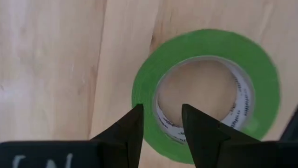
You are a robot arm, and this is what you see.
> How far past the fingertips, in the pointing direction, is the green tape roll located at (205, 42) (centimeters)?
approx. 2.3cm
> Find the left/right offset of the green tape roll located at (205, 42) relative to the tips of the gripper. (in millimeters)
32mm right
